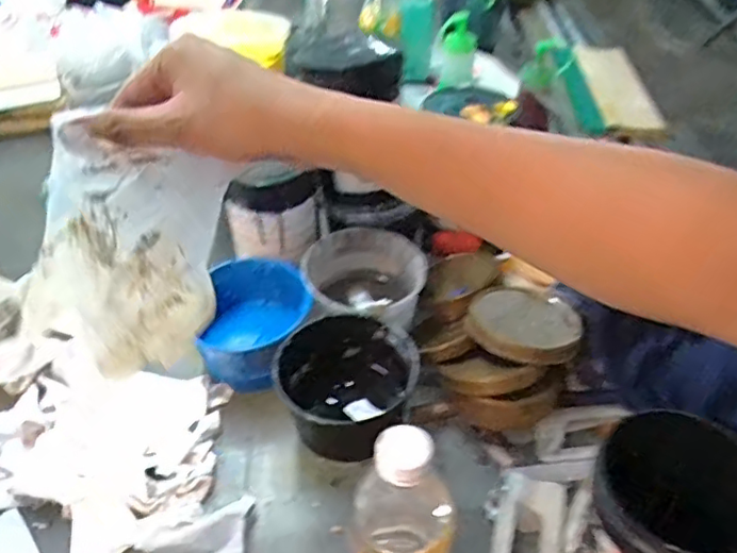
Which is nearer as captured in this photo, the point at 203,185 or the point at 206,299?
the point at 203,185

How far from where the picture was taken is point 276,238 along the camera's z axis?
2.228 ft

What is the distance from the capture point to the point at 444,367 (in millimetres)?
597

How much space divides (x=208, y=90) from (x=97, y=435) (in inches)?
15.17

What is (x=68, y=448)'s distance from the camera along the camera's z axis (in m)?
0.581

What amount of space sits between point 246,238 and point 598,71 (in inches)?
25.42

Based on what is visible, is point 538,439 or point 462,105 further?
point 462,105

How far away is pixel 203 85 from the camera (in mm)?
330

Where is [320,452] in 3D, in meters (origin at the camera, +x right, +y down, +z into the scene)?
(-0.044, 0.161, 0.586)

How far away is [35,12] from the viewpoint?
1069 mm

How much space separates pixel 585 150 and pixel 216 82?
18.9 cm

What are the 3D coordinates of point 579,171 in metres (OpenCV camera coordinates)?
(0.105, -0.052, 0.319)

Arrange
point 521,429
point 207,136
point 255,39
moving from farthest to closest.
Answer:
point 255,39
point 521,429
point 207,136

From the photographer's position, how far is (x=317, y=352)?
24.95 inches

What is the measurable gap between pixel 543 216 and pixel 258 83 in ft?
0.541

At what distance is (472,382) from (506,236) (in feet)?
0.867

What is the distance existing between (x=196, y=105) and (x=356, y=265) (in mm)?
409

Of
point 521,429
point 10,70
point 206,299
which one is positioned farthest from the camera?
point 10,70

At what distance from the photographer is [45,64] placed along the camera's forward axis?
3.370ft

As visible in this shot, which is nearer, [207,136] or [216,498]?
[207,136]

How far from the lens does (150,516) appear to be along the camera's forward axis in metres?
0.537

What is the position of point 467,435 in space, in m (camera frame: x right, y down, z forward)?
(0.092, 0.149, 0.601)

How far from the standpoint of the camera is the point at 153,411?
23.77 inches
